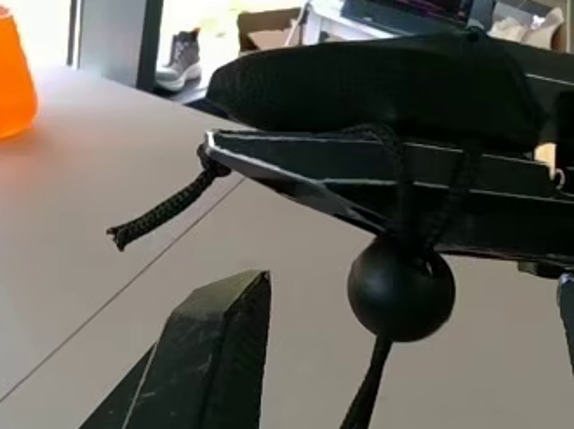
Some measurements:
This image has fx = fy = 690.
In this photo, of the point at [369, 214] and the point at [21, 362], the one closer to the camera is the point at [369, 214].
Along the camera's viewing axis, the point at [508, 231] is 114 mm out.
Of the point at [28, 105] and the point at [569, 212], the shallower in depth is the point at [569, 212].
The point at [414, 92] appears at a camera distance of 112 mm.
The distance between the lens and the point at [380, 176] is 110 mm.
